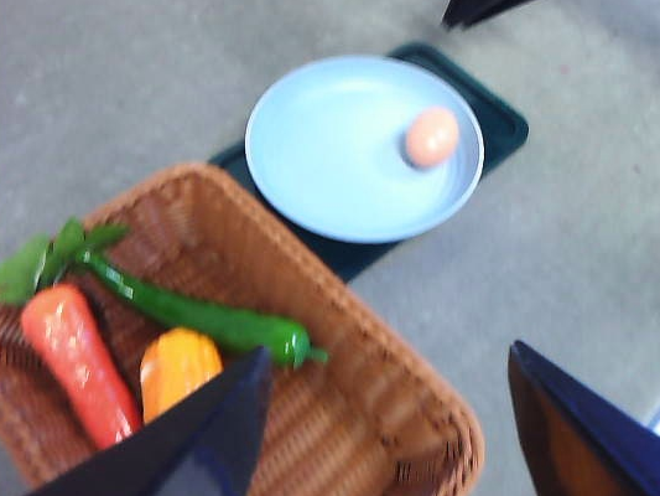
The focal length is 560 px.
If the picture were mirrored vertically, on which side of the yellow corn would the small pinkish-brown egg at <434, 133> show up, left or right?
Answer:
right
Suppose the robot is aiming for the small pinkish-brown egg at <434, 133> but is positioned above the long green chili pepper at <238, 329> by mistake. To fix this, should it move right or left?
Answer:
right
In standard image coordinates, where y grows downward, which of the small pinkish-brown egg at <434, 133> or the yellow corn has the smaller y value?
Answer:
the small pinkish-brown egg
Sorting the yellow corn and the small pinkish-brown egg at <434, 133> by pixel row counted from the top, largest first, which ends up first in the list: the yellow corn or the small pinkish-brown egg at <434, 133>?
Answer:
the yellow corn
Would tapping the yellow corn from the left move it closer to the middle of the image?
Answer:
yes
